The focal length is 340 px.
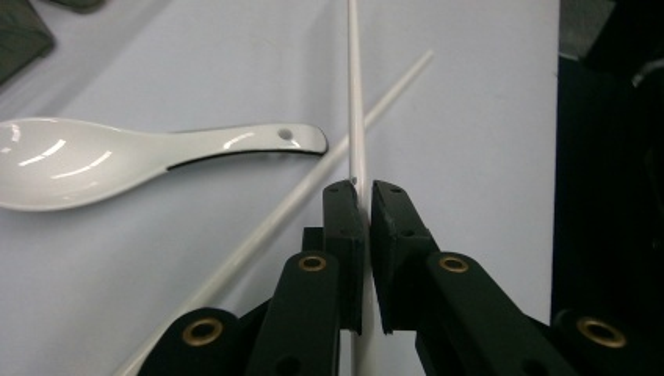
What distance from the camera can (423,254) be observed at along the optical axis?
0.08 m

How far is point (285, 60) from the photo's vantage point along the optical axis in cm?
19.2

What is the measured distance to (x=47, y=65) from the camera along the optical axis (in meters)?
0.17

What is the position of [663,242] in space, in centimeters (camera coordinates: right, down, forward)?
(20.8, 3.4, 21.3)

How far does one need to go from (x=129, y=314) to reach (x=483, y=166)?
0.17 m

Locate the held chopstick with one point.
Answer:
[356, 118]

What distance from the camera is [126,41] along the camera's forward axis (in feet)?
0.62

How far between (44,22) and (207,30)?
0.289 feet

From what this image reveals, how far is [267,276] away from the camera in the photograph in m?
0.13

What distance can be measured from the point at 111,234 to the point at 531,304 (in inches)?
6.81

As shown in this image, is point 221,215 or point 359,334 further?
point 221,215

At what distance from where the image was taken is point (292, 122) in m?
0.16

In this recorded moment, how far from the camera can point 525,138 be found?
17.9 centimetres

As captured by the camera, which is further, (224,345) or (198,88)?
(198,88)

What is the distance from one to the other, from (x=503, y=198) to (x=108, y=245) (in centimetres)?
17.3

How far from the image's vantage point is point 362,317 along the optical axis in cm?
8.5

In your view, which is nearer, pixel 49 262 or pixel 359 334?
pixel 359 334

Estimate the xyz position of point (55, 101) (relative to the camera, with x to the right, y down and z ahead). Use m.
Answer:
(-0.136, -0.043, 0.165)

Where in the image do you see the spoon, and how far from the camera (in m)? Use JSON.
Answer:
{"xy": [118, 157], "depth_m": 0.143}
